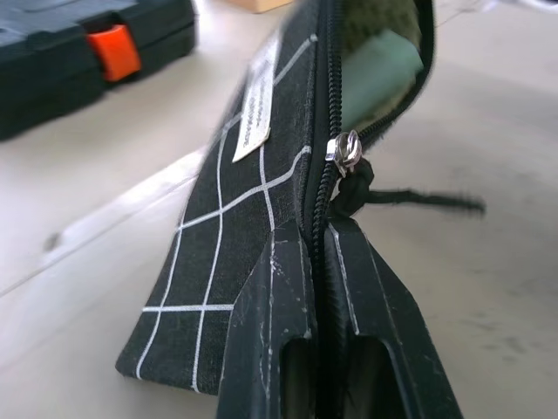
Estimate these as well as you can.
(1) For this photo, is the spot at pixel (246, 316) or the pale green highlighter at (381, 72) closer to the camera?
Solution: The spot at pixel (246, 316)
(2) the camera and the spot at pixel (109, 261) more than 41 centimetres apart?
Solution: No
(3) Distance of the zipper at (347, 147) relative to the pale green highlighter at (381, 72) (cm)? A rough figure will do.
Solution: 6 centimetres
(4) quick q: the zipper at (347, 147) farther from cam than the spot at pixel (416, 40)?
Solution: No
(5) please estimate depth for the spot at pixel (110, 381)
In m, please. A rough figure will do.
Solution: 0.14 metres
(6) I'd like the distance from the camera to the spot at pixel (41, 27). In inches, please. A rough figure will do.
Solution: 10 inches
